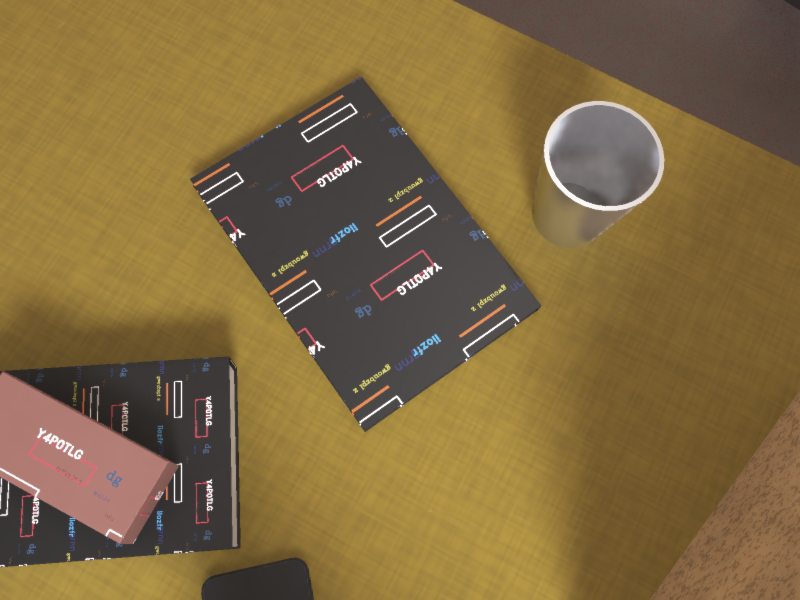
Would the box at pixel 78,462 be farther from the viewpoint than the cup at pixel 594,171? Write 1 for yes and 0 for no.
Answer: 0
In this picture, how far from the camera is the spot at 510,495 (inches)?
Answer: 22
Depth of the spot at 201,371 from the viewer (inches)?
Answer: 21
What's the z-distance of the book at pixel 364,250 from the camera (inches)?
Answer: 23
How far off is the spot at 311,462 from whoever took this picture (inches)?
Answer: 22
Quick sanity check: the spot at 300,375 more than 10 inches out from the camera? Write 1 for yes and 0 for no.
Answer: 1
